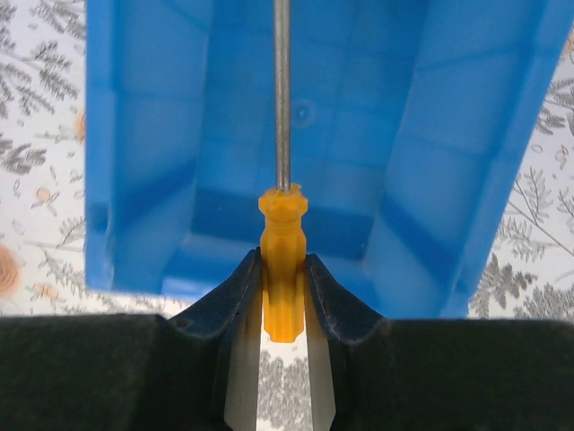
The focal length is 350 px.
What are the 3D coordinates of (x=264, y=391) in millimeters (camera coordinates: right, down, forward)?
(-21, 148, 292)

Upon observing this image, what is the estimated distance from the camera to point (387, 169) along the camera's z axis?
233 mm

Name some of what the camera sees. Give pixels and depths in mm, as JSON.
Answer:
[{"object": "screwdriver", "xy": [282, 260], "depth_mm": 131}]

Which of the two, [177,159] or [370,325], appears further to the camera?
[177,159]

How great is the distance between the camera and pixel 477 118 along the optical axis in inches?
5.41

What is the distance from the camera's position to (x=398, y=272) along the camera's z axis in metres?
0.19

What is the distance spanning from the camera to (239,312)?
83 millimetres

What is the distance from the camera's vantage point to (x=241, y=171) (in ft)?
0.77

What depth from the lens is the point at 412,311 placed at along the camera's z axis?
0.17 m

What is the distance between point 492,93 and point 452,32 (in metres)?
0.06

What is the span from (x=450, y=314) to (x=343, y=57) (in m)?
0.16

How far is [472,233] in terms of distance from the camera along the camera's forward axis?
0.430 ft

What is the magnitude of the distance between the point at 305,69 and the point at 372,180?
0.271 feet

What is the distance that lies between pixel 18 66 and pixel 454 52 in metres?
0.25

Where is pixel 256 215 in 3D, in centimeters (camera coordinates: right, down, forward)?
(-2.3, 0.1, 24.4)

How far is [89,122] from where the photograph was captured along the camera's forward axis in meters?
0.12

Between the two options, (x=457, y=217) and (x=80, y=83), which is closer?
(x=457, y=217)

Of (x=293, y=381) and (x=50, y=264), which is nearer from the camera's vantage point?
(x=50, y=264)
